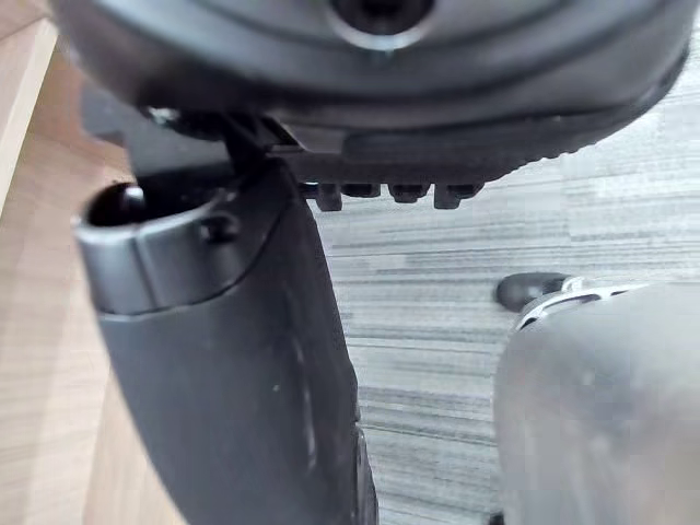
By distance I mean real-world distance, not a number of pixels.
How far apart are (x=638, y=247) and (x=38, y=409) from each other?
1.131 meters

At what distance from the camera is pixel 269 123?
0.053 meters

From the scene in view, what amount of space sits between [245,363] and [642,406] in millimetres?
157

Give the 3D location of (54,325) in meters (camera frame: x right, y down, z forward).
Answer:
(-0.610, 0.112, 0.659)

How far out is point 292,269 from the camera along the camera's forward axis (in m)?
0.061

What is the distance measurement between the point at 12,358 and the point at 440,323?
2.615ft

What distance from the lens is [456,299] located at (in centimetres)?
61.8

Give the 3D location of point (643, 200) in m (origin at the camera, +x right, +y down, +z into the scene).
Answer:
(0.474, -0.114, 0.539)

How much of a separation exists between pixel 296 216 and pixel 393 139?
2.3 cm

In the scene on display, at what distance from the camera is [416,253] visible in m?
0.665

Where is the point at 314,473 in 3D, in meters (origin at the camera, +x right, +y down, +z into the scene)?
(-0.008, 0.041, 0.067)

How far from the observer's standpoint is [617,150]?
1.859 feet

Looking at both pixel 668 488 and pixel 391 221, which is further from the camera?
pixel 391 221

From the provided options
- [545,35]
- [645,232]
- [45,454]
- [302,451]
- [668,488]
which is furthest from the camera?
[45,454]

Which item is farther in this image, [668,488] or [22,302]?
[22,302]

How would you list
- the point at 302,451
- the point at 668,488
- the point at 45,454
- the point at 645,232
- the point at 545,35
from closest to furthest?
the point at 545,35 < the point at 302,451 < the point at 668,488 < the point at 645,232 < the point at 45,454

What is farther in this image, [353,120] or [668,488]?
[668,488]

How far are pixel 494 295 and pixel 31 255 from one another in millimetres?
870

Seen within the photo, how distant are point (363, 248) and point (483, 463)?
17.59 inches

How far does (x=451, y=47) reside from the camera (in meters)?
0.041

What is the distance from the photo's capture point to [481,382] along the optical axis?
0.575m

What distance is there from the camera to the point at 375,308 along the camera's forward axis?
0.674 m

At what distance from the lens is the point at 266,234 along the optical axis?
0.056m
